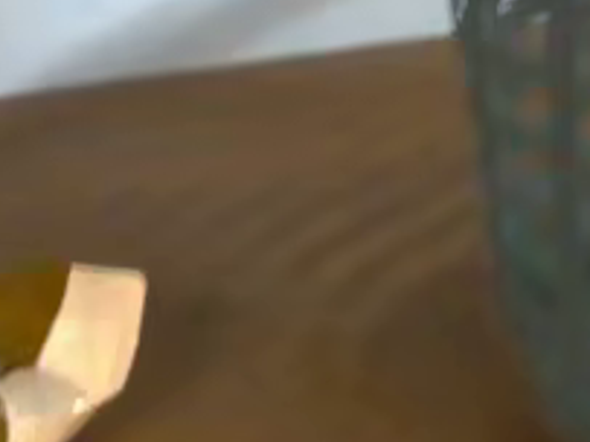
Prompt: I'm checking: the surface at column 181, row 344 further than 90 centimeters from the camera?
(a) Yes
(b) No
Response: b

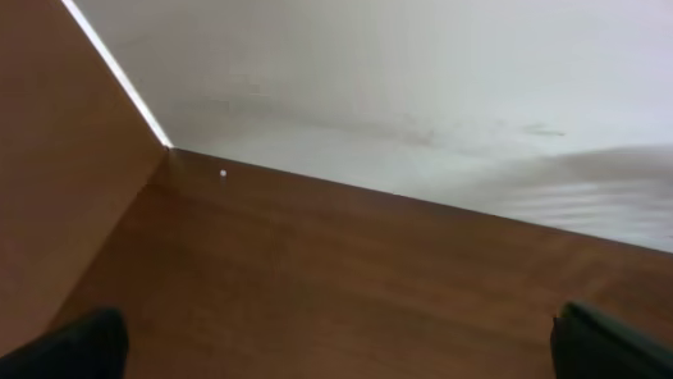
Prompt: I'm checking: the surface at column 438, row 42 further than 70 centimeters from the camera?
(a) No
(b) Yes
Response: a

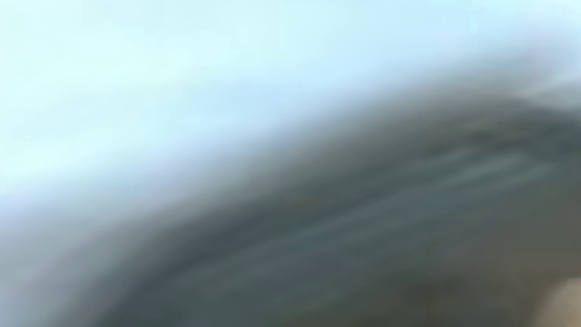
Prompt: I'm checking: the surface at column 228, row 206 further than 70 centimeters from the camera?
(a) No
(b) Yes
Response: a

